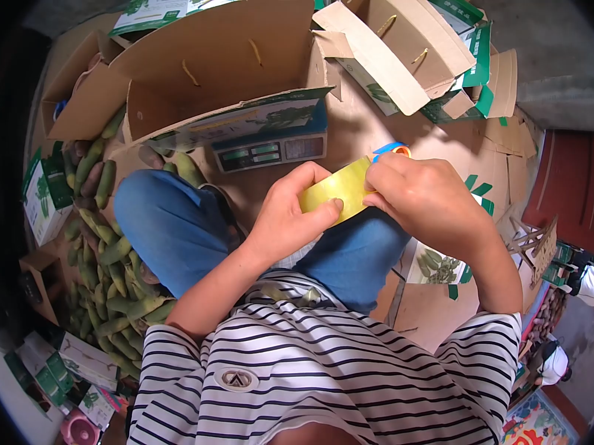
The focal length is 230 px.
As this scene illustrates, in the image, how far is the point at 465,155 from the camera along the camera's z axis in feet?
2.383

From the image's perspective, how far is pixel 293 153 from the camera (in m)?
0.664

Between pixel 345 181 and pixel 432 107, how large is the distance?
25.86 inches

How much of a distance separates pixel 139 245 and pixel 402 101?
0.606 meters

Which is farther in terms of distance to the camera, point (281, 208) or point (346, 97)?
point (346, 97)

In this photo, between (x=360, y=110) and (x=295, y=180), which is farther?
(x=360, y=110)

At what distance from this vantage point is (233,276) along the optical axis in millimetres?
231

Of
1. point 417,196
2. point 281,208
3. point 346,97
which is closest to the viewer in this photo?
point 417,196

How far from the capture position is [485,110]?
43.1cm

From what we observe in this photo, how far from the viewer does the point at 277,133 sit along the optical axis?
1.940ft

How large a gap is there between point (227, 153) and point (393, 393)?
0.653 m

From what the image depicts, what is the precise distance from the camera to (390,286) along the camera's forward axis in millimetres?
852

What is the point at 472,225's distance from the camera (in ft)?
0.464

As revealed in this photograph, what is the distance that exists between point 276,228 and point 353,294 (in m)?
0.250

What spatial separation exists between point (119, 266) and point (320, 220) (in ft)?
2.854

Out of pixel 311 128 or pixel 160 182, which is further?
pixel 311 128

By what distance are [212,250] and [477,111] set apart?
2.540 feet

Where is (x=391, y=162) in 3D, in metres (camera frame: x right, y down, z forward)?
(0.078, -0.051, 0.174)

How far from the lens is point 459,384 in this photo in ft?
0.480

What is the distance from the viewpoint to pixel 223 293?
0.793 ft

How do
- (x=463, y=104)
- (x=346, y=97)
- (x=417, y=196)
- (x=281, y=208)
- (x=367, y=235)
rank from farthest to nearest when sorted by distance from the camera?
1. (x=346, y=97)
2. (x=463, y=104)
3. (x=367, y=235)
4. (x=281, y=208)
5. (x=417, y=196)

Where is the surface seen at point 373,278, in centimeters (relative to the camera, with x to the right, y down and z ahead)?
(12.8, 9.4, 36.2)

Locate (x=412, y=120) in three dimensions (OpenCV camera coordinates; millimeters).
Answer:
(414, -372, 691)
